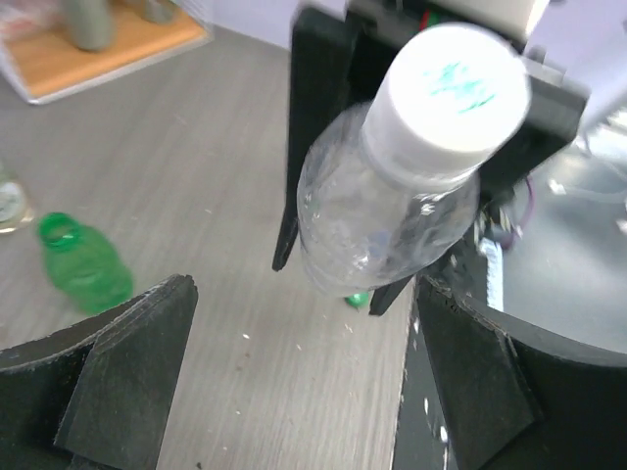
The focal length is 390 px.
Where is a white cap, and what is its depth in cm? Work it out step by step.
Pixel: (454, 97)
Edge pixels: (396, 57), (492, 154)
Span in pixels = √((492 - 396)² + (154 - 57)²) = 136 px
Physical span ≈ 2.9 cm
Distance = focal length × physical span / span in pixels = 390 × 2.9 / 136 = 8.3 cm
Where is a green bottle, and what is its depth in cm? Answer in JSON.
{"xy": [83, 264], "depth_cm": 32.7}
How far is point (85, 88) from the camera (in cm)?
56.2
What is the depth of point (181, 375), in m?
0.41
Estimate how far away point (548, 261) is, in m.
0.57
